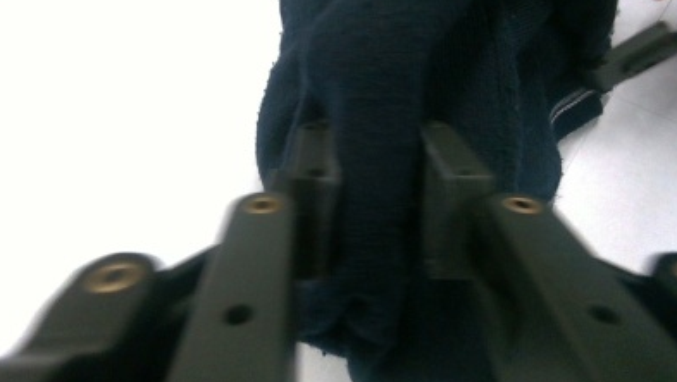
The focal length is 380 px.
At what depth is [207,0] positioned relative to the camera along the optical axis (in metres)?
0.299

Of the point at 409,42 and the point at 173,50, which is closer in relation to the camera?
the point at 409,42

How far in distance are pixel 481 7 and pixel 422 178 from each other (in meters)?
0.066

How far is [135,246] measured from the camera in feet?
0.638

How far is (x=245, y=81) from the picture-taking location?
0.826 ft

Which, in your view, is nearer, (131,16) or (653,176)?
(653,176)

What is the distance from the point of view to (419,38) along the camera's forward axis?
3.68 inches

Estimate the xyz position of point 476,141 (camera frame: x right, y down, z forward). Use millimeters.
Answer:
(42, -15, 114)

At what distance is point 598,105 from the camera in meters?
0.217

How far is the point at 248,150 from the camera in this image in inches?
8.77

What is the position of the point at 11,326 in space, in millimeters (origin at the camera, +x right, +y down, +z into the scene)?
(-152, 63, 177)

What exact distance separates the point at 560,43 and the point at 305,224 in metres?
0.173

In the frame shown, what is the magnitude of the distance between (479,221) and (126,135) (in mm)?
226

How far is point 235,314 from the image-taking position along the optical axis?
0.055m

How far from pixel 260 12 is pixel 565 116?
0.227m

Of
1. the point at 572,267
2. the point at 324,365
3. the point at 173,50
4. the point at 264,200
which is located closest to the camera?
the point at 572,267

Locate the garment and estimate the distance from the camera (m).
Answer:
[386, 135], 0.094 m

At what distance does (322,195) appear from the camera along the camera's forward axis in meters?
0.087
